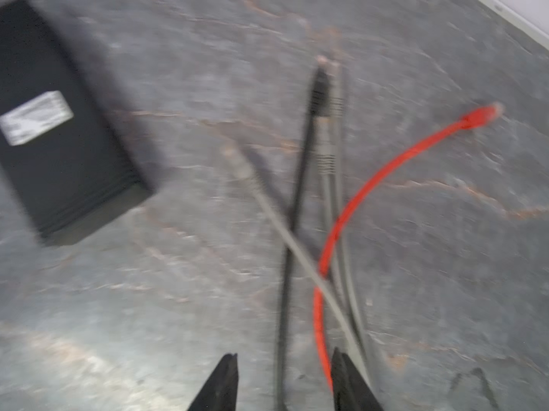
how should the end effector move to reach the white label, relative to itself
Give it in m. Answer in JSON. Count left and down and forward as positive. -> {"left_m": 0.152, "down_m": -0.071, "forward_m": 0.118}
